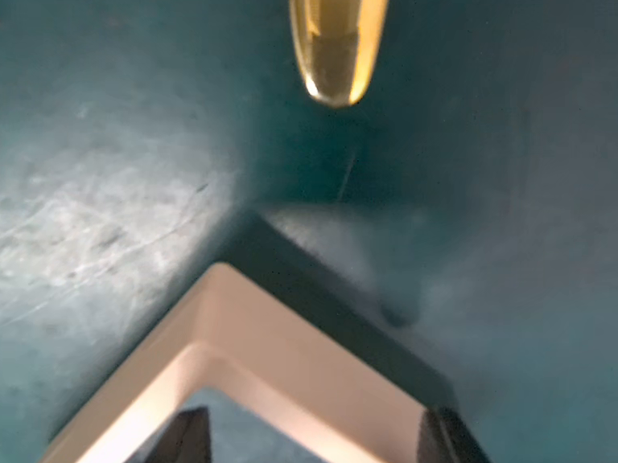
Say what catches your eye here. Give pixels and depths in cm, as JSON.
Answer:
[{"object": "peach-pink box", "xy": [224, 305], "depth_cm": 9.8}]

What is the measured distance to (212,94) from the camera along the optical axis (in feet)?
0.297

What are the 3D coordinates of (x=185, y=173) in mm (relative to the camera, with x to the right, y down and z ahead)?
(-22, -10, 98)

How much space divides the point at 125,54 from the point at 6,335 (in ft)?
0.215

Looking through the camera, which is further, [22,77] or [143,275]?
[143,275]

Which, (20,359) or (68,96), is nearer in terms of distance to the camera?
(68,96)

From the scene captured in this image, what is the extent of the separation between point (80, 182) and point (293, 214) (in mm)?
40

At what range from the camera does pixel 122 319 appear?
115mm

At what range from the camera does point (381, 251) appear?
107 millimetres

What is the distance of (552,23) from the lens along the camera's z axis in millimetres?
85

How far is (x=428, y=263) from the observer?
0.108m

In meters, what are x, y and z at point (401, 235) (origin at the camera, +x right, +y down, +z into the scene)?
(0.018, 0.000, 0.105)

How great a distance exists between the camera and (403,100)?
9.1 centimetres

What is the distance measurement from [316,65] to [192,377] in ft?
0.169

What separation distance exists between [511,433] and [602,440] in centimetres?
2.1

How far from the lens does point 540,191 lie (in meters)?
0.100

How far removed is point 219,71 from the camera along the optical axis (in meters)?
0.088
